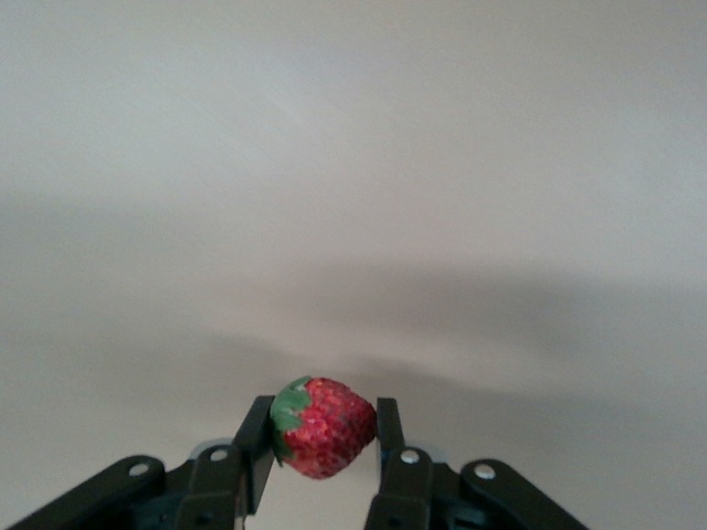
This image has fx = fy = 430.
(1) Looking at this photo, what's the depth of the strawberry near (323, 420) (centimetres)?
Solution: 14 centimetres.
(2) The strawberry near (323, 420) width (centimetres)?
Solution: 3 centimetres.
